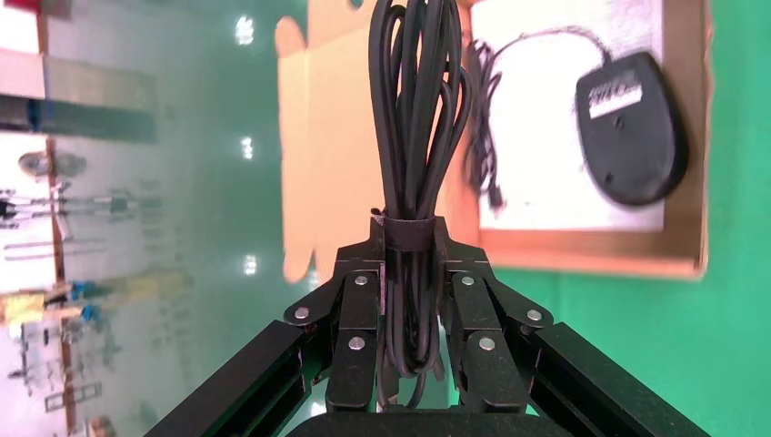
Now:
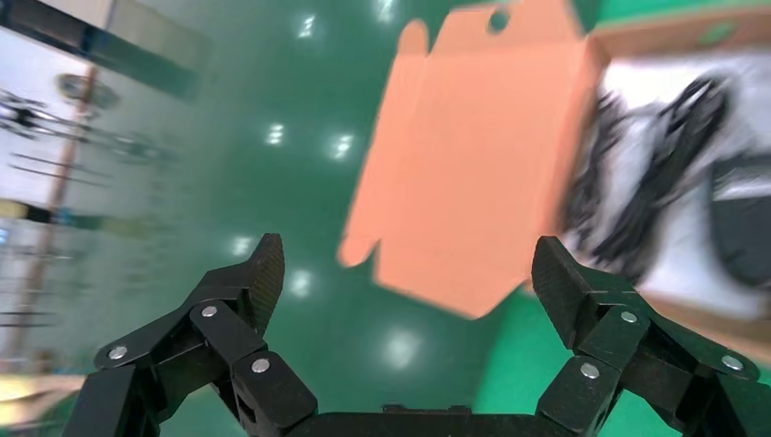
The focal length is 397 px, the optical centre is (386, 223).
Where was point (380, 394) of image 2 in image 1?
hidden
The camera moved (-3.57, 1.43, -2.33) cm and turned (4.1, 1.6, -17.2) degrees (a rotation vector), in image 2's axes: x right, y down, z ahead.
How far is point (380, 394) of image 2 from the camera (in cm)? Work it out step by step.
Same point in image 1: hidden, so can't triangulate
Depth by eye ≈ 43.0 cm
